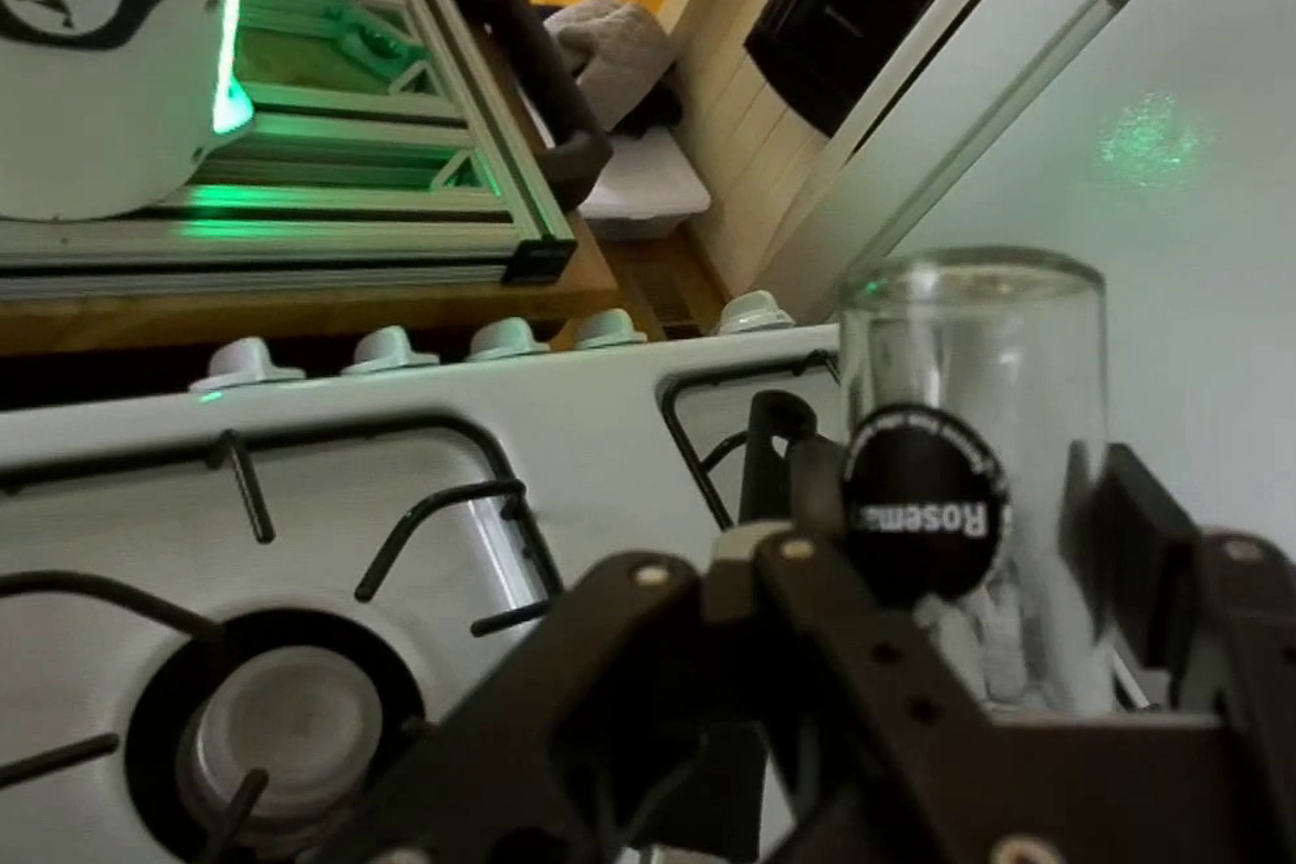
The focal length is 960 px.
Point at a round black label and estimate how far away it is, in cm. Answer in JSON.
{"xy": [925, 491], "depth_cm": 14.7}
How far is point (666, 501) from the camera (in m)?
0.49
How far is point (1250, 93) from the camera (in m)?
0.61
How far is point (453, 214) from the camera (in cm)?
54.5
